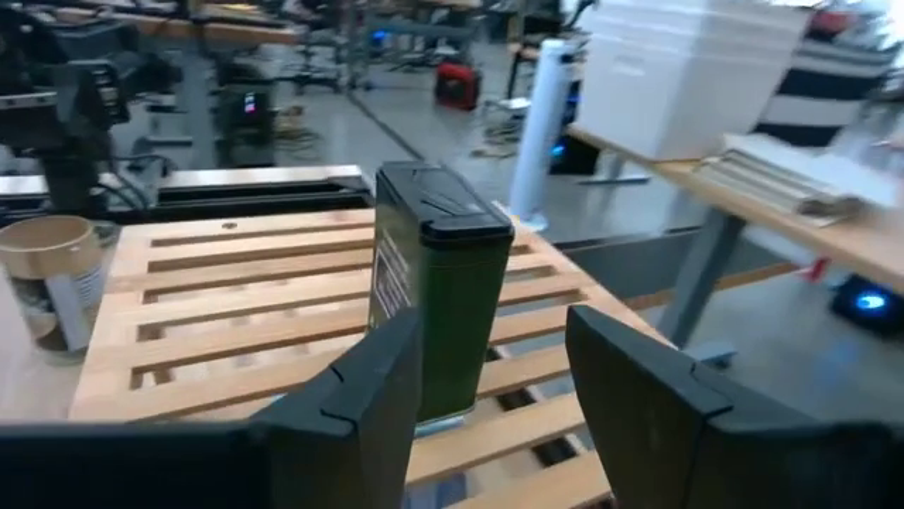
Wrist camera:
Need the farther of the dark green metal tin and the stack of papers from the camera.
stack of papers
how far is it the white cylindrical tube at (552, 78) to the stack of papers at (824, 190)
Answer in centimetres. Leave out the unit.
145.6
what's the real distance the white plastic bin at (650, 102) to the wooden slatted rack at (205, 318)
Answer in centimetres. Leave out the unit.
95.9
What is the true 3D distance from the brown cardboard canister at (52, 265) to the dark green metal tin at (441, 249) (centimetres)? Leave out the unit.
35.7
